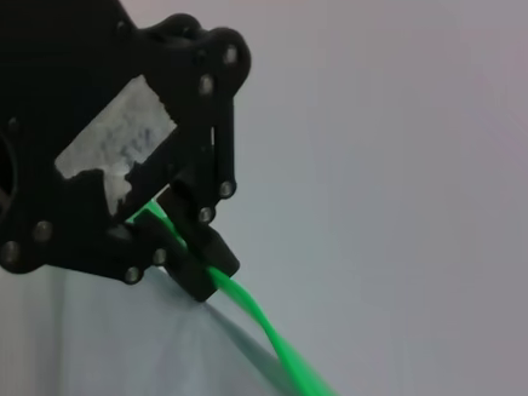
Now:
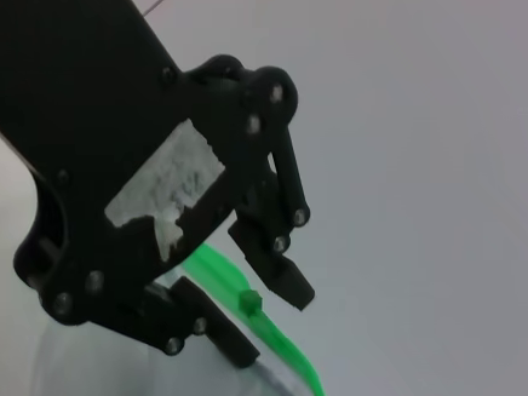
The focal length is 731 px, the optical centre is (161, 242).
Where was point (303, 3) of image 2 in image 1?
out of view
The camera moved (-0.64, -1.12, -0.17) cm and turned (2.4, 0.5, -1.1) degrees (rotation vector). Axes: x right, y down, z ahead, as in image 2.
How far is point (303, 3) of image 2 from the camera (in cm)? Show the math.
Match in image 1: out of view, so can't triangulate
Estimated depth ~ 50.5 cm
